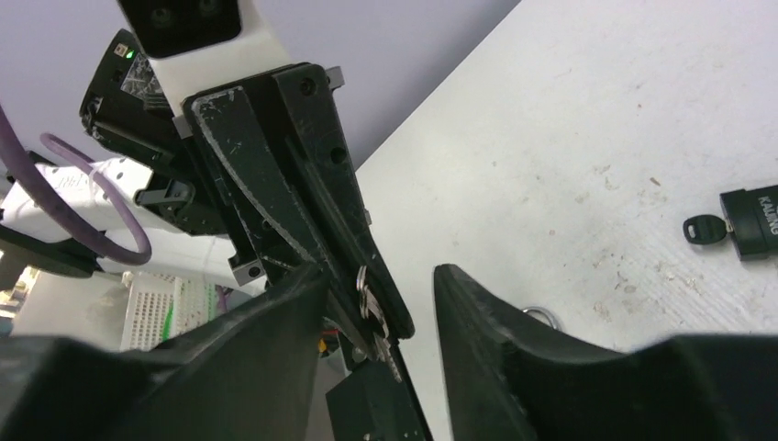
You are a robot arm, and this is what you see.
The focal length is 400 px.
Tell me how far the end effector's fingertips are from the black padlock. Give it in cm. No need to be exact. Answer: 33 cm
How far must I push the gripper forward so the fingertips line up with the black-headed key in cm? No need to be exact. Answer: 13 cm
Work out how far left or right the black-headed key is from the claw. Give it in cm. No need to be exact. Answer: Right 27 cm
